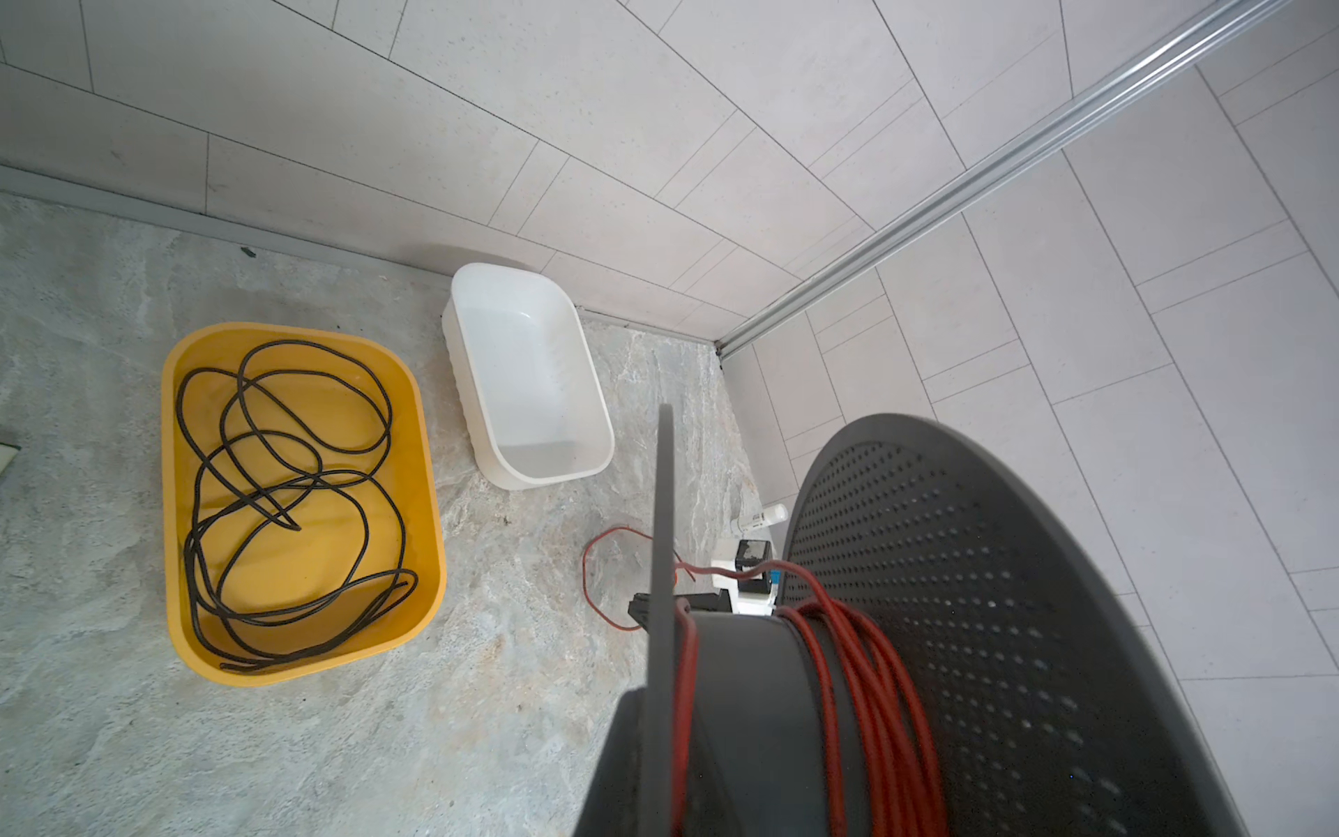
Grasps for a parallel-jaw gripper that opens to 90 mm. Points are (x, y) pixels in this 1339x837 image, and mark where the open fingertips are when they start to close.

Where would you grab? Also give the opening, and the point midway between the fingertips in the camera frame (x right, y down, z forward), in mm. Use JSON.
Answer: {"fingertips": [[261, 562], [319, 525]], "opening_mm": 45, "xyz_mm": [-283, 72, 373]}

